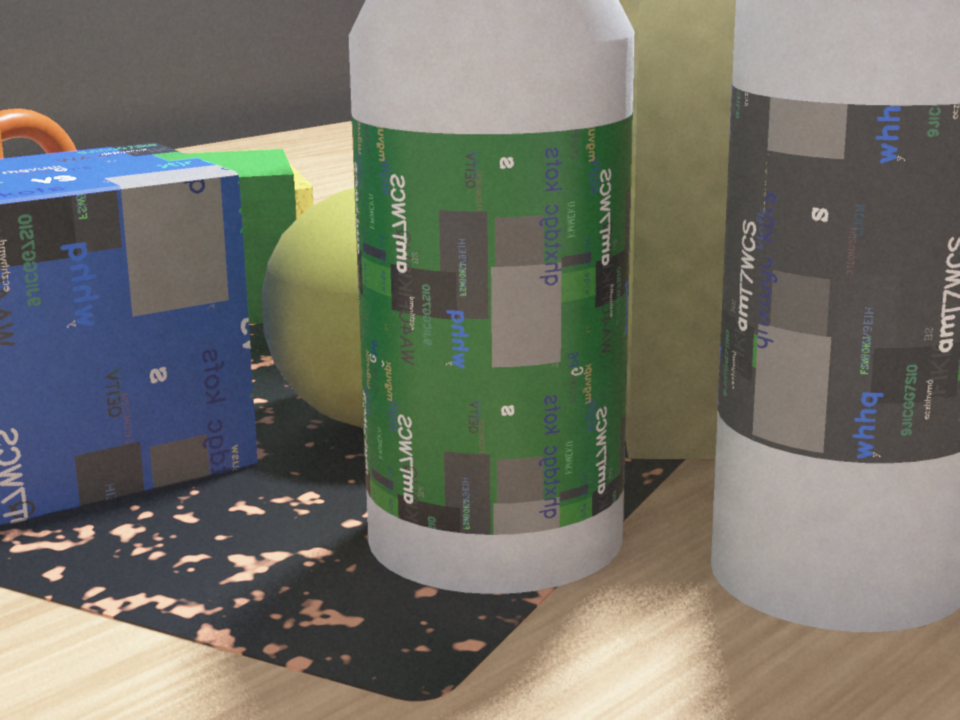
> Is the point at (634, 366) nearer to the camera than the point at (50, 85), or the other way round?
the point at (634, 366)
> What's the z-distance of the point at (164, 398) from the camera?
around 15.1 inches
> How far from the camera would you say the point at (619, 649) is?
around 12.0 inches
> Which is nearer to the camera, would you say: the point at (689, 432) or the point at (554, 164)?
the point at (554, 164)
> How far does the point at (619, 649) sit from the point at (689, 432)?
around 4.3 inches
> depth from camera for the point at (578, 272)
around 12.2 inches
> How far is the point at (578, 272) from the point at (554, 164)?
around 1.0 inches
